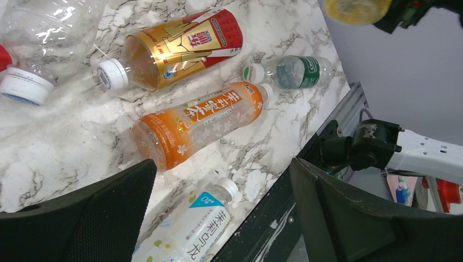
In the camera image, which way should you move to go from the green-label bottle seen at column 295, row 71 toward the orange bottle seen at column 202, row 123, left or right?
Left.

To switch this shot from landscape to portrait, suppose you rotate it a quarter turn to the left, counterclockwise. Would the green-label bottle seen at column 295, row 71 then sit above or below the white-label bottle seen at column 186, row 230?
Above.

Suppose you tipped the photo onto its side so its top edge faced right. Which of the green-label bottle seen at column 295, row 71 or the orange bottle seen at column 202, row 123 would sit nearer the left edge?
The orange bottle.

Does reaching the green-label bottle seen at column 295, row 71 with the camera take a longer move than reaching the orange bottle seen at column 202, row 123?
Yes.

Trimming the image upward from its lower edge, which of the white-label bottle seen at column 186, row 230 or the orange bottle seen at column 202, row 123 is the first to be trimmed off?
The white-label bottle.

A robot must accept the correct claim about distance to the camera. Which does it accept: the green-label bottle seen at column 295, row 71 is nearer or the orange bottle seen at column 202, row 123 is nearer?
The orange bottle is nearer.

